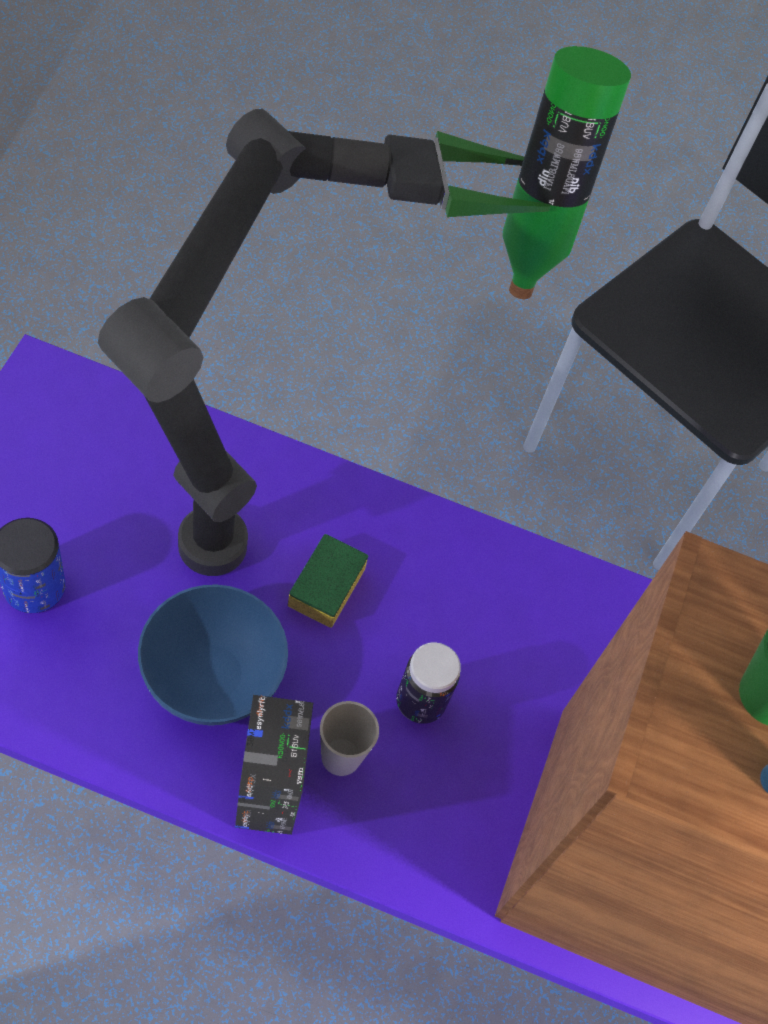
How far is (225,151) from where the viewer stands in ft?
10.568

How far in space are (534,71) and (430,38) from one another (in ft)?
0.948

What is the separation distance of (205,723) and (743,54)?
2880mm

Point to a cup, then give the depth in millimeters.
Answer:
(347, 736), 1549 millimeters

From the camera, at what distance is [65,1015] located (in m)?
2.225

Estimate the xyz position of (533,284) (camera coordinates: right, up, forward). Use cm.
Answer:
(18.8, 28.6, 166.7)

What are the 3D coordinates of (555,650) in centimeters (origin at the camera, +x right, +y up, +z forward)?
(21.4, -17.3, 165.3)

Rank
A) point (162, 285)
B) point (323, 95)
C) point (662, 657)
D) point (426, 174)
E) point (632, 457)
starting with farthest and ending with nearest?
point (323, 95) > point (632, 457) > point (426, 174) > point (162, 285) > point (662, 657)

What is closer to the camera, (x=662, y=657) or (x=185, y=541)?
(x=662, y=657)

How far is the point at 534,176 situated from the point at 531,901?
2.659 ft

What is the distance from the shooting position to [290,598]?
5.287ft

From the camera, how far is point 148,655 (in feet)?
5.048

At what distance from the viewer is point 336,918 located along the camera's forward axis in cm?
236.1

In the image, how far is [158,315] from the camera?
1196mm

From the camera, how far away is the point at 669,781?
1.097m

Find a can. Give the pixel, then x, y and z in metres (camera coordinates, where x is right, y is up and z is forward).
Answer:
[30, 565], at (-0.399, -0.060, 1.497)

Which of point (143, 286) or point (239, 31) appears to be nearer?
point (143, 286)

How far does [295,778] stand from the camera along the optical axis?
136.2 cm

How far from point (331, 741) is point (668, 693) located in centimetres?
52.8
